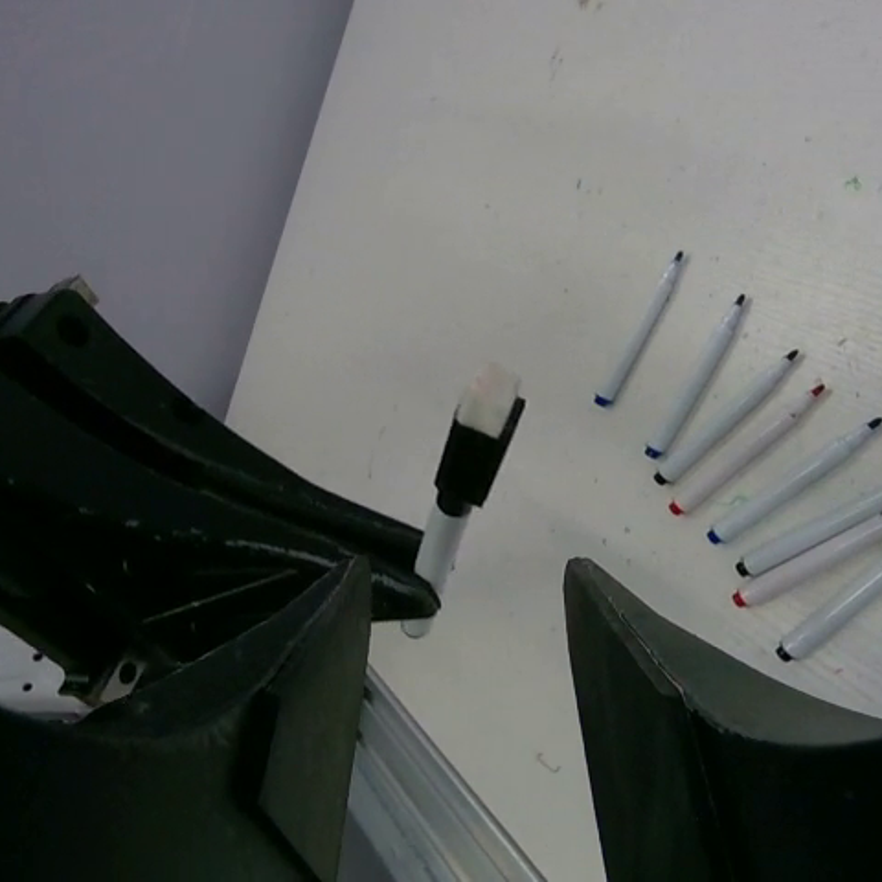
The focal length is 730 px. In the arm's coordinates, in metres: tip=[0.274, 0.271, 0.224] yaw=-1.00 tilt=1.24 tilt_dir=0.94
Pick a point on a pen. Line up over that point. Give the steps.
Pen: pixel (873, 583)
Spot straight below the gripper: (850, 566)
Offset right in the image ≈ 0.010 m
Offset up in the image ≈ -0.007 m
Image right, in the arm's axes = (cos(yaw), sin(yaw)) = (cos(-1.00), sin(-1.00)) = (0.540, -0.841)
Image up, in the arm's axes = (-sin(yaw), cos(yaw)) = (0.841, 0.540)
Move = offset right * image right + offset up * image up = 0.010 * (0.540, -0.841) + (-0.007) * (0.841, 0.540) = (0.000, -0.012) m
Goal = tip + move = (0.274, 0.271) + (0.000, -0.012) = (0.274, 0.259) m
Length of the move = sqrt(0.000^2 + (-0.012)^2) = 0.012 m
Lined up before moving (within 0.02 m)? 0.012 < 0.02, so yes
